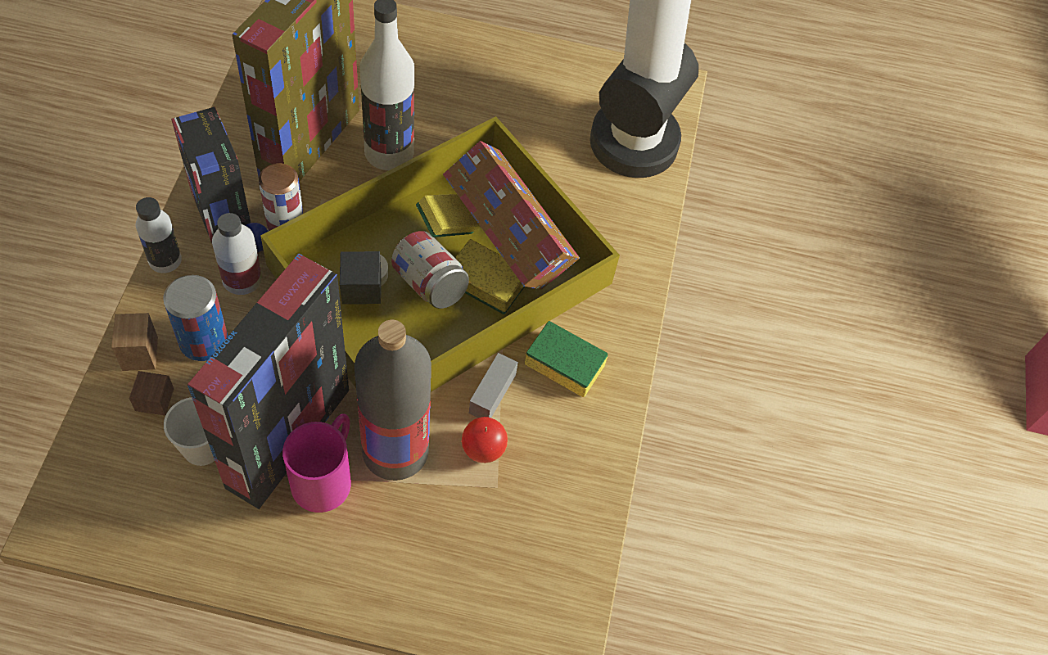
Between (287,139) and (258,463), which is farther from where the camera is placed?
(287,139)

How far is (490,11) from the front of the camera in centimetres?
323.8

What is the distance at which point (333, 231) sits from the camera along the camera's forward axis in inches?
66.10

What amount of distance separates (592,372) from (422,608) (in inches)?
15.30

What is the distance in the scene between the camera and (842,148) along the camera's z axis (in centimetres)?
308.9

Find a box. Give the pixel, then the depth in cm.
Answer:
(510,216), 157.4 cm

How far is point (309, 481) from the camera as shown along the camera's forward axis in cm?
138.1

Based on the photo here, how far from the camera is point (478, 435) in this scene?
1.48 m

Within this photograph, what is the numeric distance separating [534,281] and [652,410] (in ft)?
3.72

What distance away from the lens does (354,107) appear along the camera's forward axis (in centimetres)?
178.9

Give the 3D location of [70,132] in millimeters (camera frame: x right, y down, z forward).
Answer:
(-1143, -493, 2902)

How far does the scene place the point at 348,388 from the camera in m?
1.55

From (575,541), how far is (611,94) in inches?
25.53

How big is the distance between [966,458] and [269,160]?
178.0cm

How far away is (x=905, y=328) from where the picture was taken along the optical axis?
281.2 centimetres

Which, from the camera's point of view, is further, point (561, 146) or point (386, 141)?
point (561, 146)

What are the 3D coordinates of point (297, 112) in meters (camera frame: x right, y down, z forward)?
(-0.318, -0.302, 1.618)

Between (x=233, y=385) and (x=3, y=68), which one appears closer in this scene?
(x=233, y=385)
